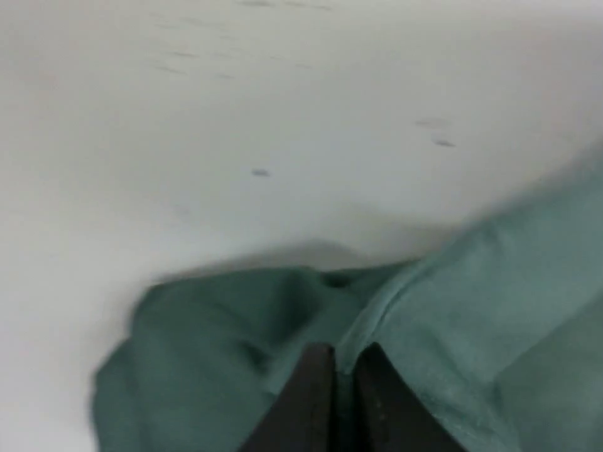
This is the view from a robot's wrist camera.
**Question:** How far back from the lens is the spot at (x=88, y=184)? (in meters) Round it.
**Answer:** Roughly 0.40 meters.

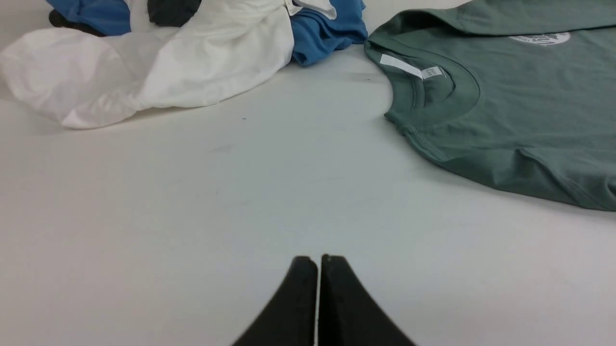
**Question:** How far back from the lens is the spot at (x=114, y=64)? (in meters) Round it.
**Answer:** Roughly 0.42 meters.

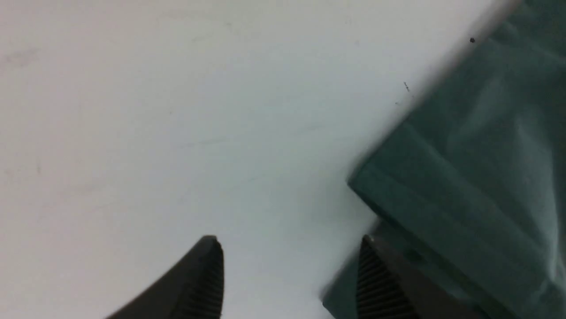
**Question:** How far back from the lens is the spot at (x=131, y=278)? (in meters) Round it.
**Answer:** Roughly 0.24 meters.

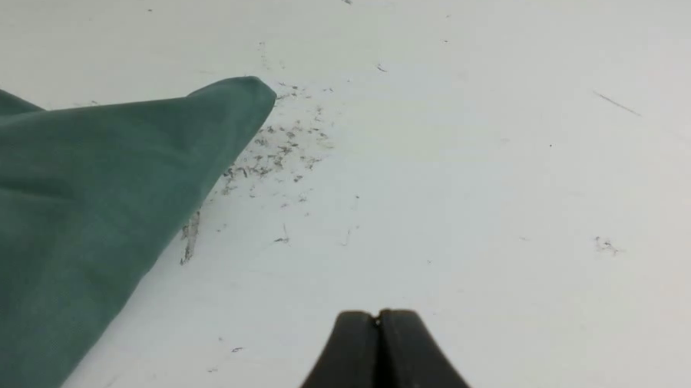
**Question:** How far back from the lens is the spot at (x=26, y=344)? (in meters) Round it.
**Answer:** Roughly 0.26 meters.

